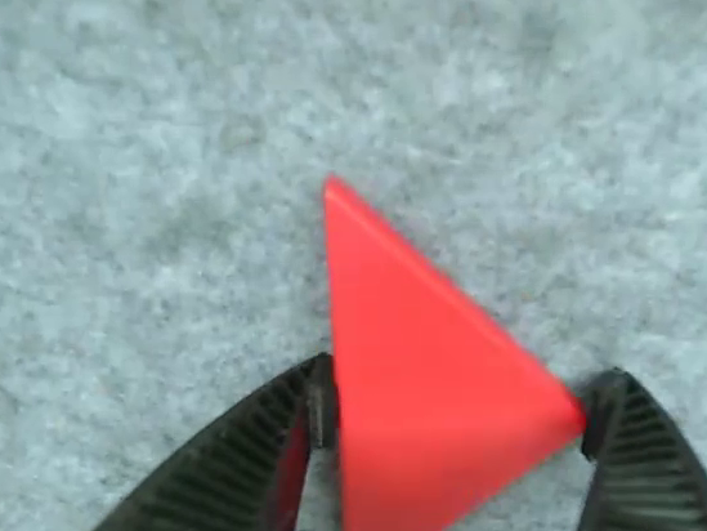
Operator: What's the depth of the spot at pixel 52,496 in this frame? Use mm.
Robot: about 133 mm
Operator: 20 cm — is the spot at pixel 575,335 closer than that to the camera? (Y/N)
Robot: Y
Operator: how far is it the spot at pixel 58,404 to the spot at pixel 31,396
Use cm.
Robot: about 0.6 cm
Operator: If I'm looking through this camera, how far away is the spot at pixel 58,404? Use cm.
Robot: about 12.2 cm
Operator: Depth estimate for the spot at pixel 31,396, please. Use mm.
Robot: about 121 mm
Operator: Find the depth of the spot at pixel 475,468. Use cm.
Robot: about 11.1 cm
